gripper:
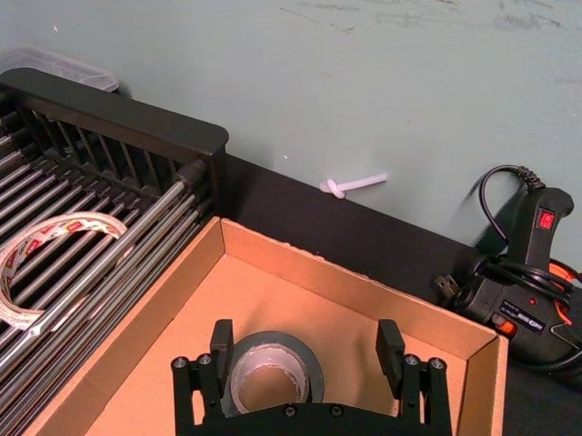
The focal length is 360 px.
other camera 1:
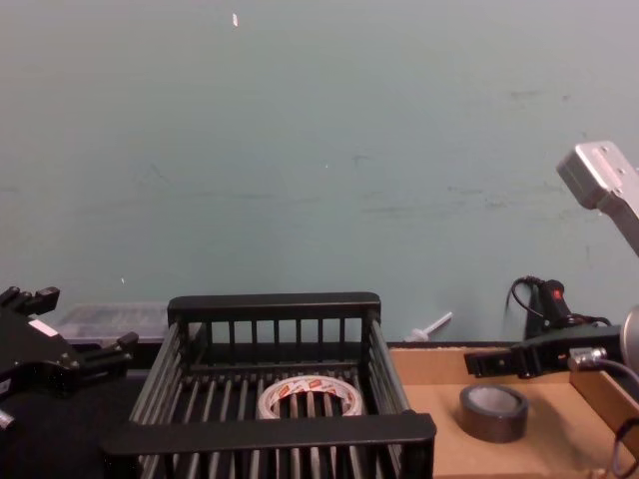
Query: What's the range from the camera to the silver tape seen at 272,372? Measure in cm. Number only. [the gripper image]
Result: 22.6
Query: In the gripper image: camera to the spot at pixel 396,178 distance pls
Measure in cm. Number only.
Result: 30.4
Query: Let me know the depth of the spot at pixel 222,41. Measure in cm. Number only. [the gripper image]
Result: 30.0
